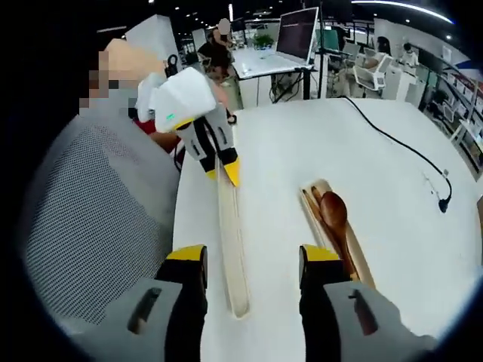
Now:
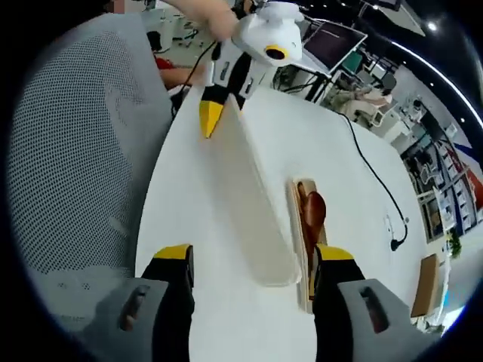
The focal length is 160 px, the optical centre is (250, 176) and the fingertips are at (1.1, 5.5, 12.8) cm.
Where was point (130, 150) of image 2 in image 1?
[146, 200]
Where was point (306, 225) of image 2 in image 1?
[329, 228]
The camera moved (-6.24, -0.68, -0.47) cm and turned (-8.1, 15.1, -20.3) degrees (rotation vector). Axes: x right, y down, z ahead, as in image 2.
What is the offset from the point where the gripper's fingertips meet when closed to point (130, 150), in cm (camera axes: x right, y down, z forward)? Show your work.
In image 1: (146, 200)
Lens distortion: noticeable, but triangulation still works here
With the camera's turn undone = (146, 200) rotated by (8.1, -15.1, 20.3) degrees = (73, 125)
Disparity in x = 73 − 130 = -57 px
Pixels from centre = 73 − 250 = -177 px
Depth = (focal length × move right − pixels from centre × move ahead) / disparity = (160 × (-6.24) − (-177) × (-0.47)) / (-57) = (-998.4 − 83.19) / (-57) = -1081.59 / (-57) = 19.0 cm
Right of the camera ≈ -18.2 cm
Down from the camera ≈ -3.9 cm
Offset = (right, down, depth) − fingertips = (-18.2, -3.9, 19.0) − (1.1, 5.5, 12.8) = (-19.3, -9.4, 6.2) cm
Between the fingers? no
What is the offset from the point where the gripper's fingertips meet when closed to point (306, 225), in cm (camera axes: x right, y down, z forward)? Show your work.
In image 1: (329, 228)
Lens distortion: noticeable, but triangulation still works here
With the camera's turn undone = (329, 228) rotated by (8.1, -15.1, 20.3) degrees = (264, 216)
Disparity in x = 264 − 306 = -42 px
Pixels from centre = 264 − 250 = 14 px
Depth = (focal length × move right − pixels from centre × move ahead) / disparity = (160 × (-6.24) − 14 × (-0.47)) / (-42) = (-998.4 − (-6.58)) / (-42) = -991.82 / (-42) = 23.6 cm
Right of the camera ≈ 9.0 cm
Down from the camera ≈ 8.0 cm
Offset = (right, down, depth) − fingertips = (9.0, 8.0, 23.6) − (1.1, 5.5, 12.8) = (7.9, 2.5, 10.8) cm
Between the fingers? no
